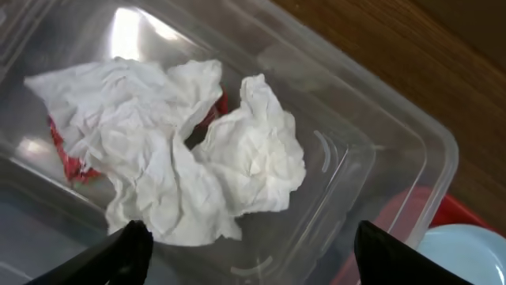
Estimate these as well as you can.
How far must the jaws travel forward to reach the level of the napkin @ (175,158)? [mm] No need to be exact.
98

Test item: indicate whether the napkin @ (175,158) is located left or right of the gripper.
left

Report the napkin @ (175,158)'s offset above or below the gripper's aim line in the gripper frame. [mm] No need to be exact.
24 down

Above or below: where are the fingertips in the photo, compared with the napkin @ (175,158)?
below

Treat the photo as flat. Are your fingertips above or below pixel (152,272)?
above

